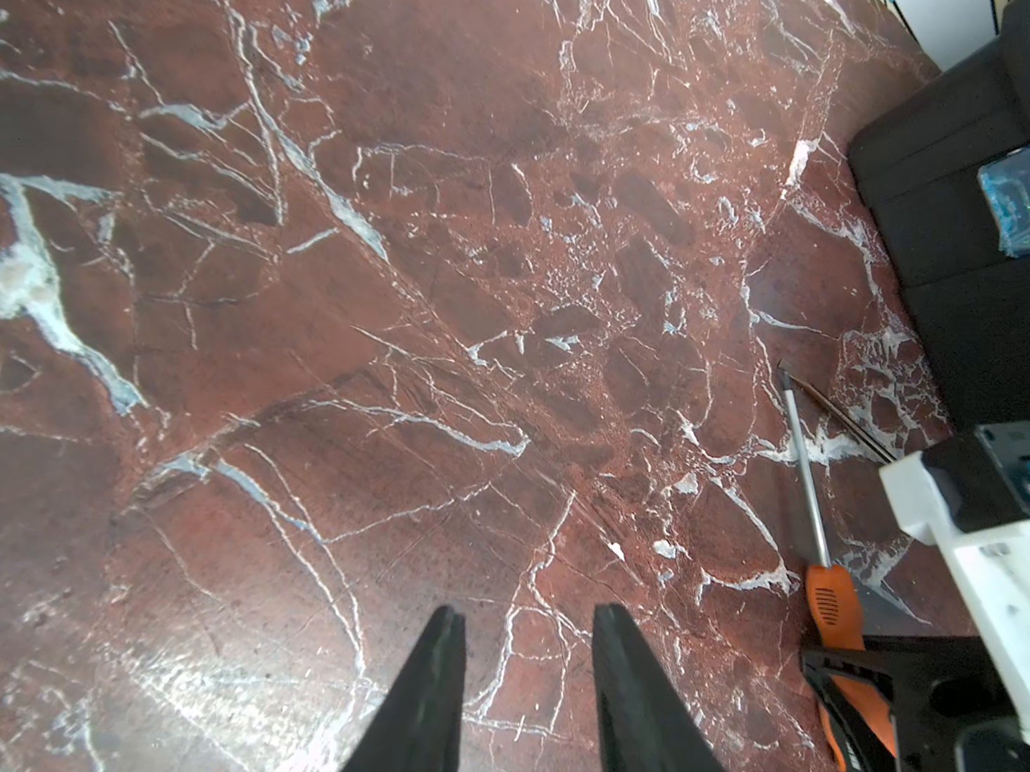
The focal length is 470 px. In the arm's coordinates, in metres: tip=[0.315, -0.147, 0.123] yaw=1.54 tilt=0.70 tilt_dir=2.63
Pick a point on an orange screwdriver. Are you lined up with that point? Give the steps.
Orange screwdriver: at (832, 596)
Where the gripper would land if lowered straight down: (430, 522)
Gap right in the picture ~ 0.203 m
Gap up in the picture ~ -0.045 m
Picture right, in the arm's axes = (cos(yaw), sin(yaw)) = (cos(1.54), sin(1.54)) = (0.031, 1.000)
Picture up, in the arm's axes = (-sin(yaw), cos(yaw)) = (-1.000, 0.031)
Move = gap right * picture right + gap up * picture up = 0.203 * (0.031, 1.000) + (-0.045) * (-1.000, 0.031) = (0.051, 0.202) m
Target = tip + move = (0.315, -0.147) + (0.051, 0.202) = (0.366, 0.055) m
Length of the move = sqrt(0.051**2 + 0.202**2) = 0.208 m
Lined up (within 0.02 m)? 0.208 >= 0.02, so no
